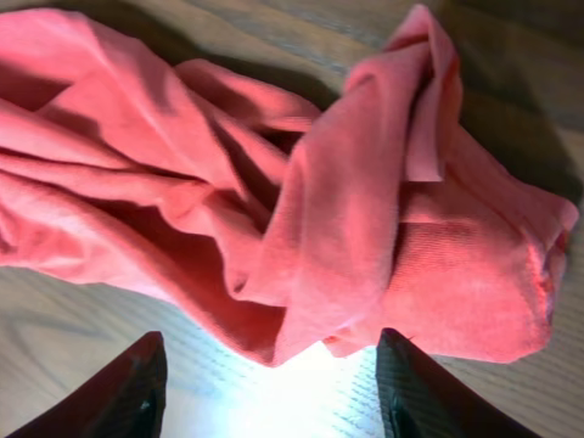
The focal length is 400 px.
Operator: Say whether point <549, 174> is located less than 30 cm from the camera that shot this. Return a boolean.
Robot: true
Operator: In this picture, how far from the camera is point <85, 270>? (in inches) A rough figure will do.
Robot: 9 in
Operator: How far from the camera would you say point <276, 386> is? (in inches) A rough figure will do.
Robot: 9 in
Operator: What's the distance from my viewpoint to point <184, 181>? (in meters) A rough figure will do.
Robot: 0.19 m
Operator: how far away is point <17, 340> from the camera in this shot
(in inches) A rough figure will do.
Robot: 12 in
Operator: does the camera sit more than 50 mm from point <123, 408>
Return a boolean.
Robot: true
